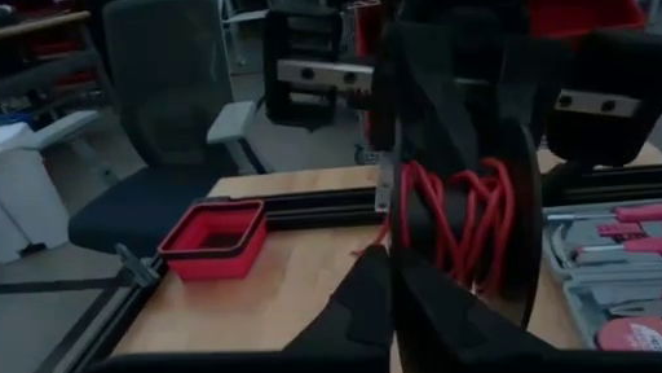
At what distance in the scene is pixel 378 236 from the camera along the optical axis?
556 millimetres

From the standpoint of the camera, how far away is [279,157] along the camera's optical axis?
2.750 meters

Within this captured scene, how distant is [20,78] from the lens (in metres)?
3.137

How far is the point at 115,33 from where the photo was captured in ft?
4.675

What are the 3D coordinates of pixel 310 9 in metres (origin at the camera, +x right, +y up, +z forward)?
(-0.009, 0.080, 0.191)

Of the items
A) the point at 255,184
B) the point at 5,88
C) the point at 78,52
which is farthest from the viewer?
the point at 78,52

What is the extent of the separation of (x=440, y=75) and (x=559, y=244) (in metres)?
0.374

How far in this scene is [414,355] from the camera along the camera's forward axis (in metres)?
0.081

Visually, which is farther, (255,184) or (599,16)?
(599,16)

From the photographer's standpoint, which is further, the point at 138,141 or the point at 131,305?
the point at 138,141

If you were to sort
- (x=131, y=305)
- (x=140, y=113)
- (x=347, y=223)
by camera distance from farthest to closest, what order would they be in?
(x=140, y=113)
(x=347, y=223)
(x=131, y=305)

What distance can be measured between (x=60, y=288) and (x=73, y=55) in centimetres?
231.4

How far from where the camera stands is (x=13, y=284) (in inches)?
80.22

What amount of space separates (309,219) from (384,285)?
525 millimetres

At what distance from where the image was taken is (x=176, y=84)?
1433 millimetres

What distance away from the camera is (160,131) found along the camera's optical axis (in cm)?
152.2

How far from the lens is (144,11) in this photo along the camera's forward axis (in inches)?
54.18

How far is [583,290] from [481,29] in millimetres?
321

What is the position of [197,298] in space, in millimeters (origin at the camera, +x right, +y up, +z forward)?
(-163, -137, 520)

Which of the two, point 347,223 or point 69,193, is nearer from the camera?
point 347,223

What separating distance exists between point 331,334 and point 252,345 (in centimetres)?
41.2

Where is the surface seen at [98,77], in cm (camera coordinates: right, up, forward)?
(-191.5, 90.3, 358.1)

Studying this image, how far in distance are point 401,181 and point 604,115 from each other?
137 mm
